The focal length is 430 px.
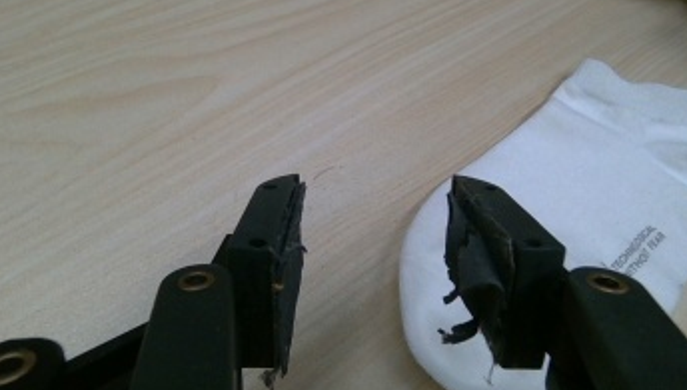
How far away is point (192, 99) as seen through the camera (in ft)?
0.533

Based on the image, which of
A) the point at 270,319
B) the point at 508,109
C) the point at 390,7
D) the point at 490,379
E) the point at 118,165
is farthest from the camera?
the point at 390,7

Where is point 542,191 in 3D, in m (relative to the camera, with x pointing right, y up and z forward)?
(0.073, 0.002, 0.160)

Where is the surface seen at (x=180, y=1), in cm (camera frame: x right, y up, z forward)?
(-7.3, 8.7, 19.0)

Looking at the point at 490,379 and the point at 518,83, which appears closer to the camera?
the point at 490,379

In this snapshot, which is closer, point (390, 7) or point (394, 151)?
point (394, 151)

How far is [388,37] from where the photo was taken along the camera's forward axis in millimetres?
200

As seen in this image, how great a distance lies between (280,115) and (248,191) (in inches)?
1.42

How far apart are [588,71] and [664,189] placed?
0.194 ft

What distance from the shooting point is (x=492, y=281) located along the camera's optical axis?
7.3 centimetres

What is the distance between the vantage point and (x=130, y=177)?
14.1 cm

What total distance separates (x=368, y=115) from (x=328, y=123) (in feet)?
0.056

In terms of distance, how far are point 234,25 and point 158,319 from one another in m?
0.158

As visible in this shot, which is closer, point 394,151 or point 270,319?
point 270,319

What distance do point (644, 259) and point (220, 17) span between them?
19.2cm

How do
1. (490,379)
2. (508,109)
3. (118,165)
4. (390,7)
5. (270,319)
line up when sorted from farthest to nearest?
(390,7) → (508,109) → (118,165) → (490,379) → (270,319)

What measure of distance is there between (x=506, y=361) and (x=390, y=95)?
0.127m

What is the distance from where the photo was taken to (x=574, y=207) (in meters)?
0.158

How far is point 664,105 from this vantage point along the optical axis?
0.190 metres

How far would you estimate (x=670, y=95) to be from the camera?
191 mm

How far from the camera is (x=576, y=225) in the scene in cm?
15.4

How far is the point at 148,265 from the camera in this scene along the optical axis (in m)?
0.127

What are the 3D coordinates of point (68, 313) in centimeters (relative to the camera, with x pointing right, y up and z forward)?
(-7.5, -3.2, 11.6)
